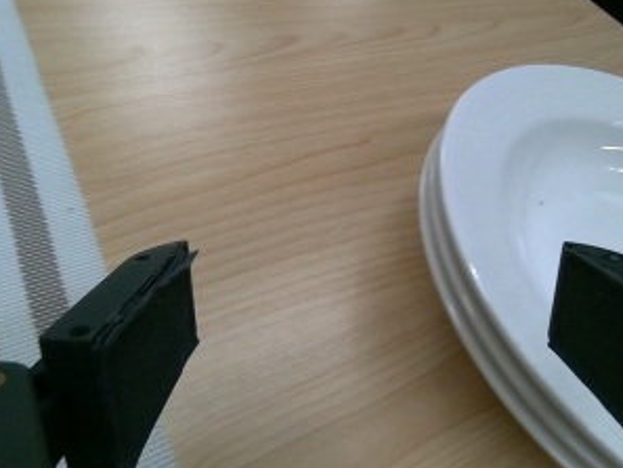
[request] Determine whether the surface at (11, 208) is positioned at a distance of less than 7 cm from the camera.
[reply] nope
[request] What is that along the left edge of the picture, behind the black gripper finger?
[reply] A white woven mat with a grey-brown stripe
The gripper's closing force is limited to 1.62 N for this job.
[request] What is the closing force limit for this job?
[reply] The closing force limit is 1.62 N.
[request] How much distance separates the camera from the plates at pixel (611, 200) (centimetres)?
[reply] 21.9
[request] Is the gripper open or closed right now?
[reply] The gripper is open, with its two black fingers held well apart.
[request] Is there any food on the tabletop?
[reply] No, there is no food on the tabletop.
